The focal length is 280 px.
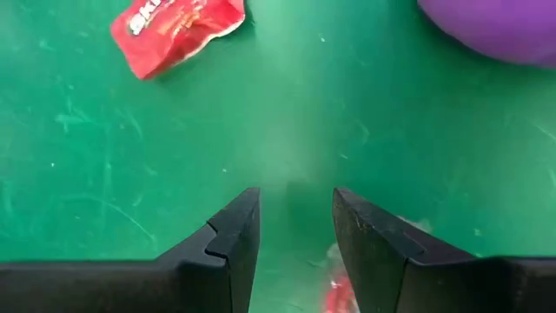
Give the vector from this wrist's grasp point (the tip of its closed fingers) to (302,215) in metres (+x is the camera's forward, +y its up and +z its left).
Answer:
(0.027, -0.011, -0.002)

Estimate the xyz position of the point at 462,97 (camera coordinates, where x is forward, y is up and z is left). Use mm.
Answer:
(125, 25, -83)

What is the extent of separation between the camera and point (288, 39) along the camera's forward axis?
0.150 m

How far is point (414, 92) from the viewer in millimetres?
131

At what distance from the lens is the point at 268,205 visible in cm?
14.1

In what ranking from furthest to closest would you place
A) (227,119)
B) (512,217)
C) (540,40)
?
(227,119), (512,217), (540,40)

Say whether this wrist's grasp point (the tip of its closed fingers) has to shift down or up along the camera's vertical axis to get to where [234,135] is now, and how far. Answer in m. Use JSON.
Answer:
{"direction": "up", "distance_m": 0.029}

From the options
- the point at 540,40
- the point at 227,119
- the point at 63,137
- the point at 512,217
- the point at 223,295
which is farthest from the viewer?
the point at 63,137

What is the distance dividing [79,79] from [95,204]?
0.274ft

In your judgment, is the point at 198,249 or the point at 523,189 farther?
the point at 523,189

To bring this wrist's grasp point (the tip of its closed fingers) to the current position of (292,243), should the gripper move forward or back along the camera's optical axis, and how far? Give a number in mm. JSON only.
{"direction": "forward", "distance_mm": 27}

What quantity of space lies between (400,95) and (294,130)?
0.052 meters

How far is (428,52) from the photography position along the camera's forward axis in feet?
0.431

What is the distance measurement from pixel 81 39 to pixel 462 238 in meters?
0.248

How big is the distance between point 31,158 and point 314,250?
192 millimetres

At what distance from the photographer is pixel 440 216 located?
12.1 centimetres

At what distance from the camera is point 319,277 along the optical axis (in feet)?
0.428

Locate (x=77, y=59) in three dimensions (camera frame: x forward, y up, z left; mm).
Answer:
(186, 63, 132)

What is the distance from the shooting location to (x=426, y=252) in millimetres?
60

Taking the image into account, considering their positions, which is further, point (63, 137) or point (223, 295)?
point (63, 137)

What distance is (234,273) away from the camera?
0.210 ft

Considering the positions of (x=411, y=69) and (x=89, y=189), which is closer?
(x=411, y=69)

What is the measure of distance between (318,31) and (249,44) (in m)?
0.038

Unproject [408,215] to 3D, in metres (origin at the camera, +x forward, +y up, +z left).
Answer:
(0.125, -0.027, -0.058)

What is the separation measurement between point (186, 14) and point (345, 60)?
88 mm

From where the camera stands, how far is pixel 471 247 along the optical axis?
0.117 meters

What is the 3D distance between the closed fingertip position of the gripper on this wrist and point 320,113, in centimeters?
5.1
